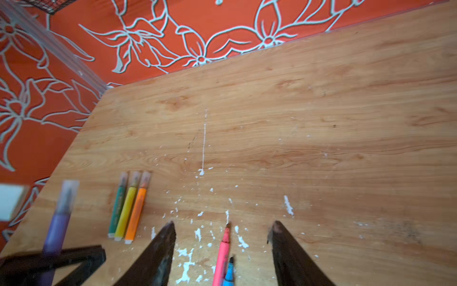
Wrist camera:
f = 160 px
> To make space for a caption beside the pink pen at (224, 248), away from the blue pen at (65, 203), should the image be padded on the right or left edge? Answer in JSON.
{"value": "right"}
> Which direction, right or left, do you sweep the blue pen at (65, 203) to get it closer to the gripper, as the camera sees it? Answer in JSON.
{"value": "right"}
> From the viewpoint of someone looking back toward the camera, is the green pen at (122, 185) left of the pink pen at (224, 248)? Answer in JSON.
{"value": "no"}
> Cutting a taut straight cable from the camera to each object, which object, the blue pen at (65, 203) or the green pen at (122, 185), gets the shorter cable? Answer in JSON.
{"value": "the blue pen"}
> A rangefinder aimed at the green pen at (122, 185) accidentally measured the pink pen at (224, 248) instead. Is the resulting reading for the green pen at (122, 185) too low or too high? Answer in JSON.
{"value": "too low"}
